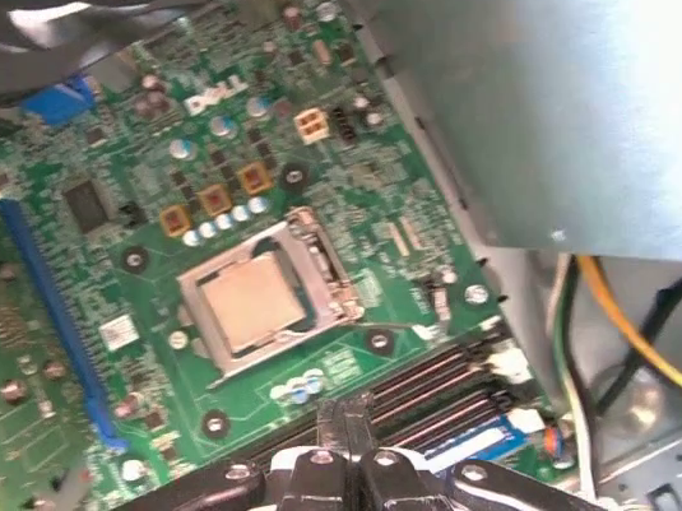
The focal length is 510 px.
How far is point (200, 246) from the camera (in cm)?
21.0
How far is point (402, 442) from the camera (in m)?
0.20
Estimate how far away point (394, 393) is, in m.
0.20
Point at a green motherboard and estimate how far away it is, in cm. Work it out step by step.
Pixel: (240, 224)
Endpoints: (102, 72), (267, 457)
Size in pixels = sqrt((267 - 102)^2 + (457 - 72)^2) = 419 px
Physical size: about 16.8 cm
Distance from the camera = focal length * physical size / size in pixels = 510 * 16.8 / 419 = 20.4 cm
